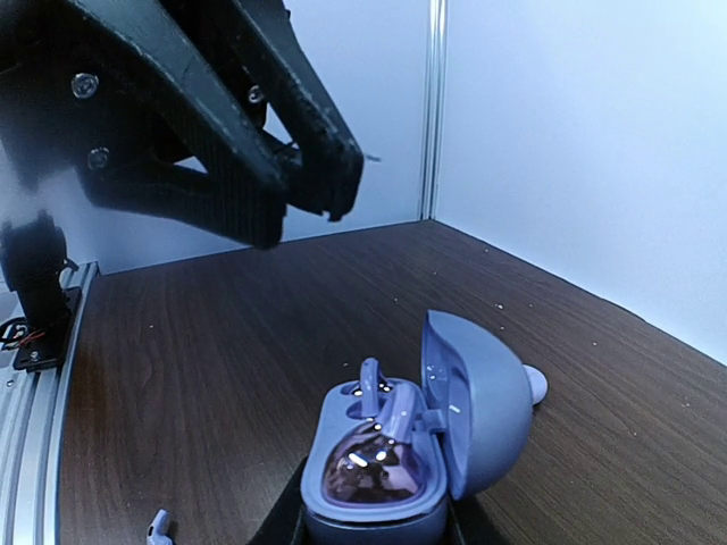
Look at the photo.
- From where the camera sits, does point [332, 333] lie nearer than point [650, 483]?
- Nope.
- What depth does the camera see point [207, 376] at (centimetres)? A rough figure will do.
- 35 cm.
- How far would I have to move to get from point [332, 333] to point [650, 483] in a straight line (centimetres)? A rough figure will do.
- 36 cm.
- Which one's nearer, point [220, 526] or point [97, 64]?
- Point [97, 64].
